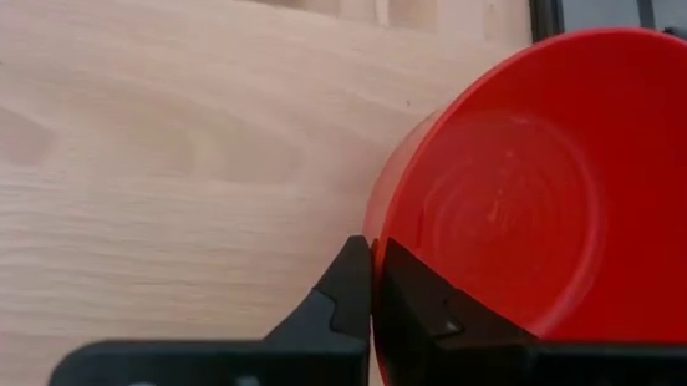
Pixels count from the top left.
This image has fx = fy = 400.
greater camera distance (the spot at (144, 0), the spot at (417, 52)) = The spot at (417, 52).
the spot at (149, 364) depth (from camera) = 3cm.
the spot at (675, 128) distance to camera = 14cm.
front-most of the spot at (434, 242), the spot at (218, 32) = The spot at (434, 242).
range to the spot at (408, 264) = 8cm.
